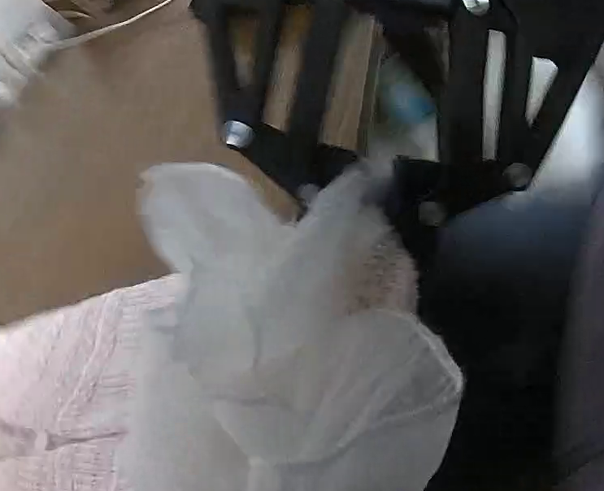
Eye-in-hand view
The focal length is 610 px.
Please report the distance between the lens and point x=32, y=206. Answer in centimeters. 44.6 centimeters
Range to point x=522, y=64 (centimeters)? 13.2 centimeters
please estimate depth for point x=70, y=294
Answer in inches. 12.3 inches
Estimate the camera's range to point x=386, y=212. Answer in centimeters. 14.6 centimeters
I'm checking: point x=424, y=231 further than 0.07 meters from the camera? Yes
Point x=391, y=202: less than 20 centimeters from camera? Yes
